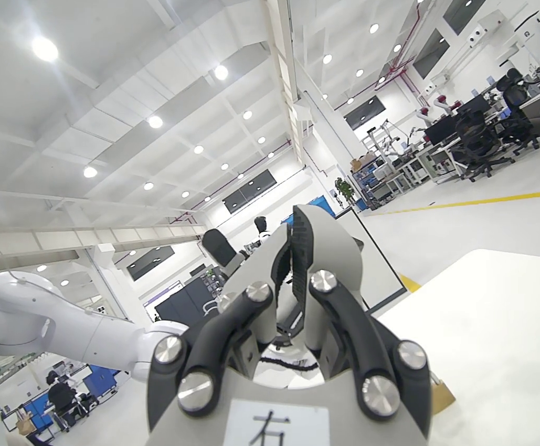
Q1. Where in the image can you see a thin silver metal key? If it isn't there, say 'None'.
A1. None

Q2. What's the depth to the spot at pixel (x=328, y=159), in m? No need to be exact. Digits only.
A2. 6.3

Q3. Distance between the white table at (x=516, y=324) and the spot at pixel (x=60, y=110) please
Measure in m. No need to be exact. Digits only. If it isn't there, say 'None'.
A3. 4.2

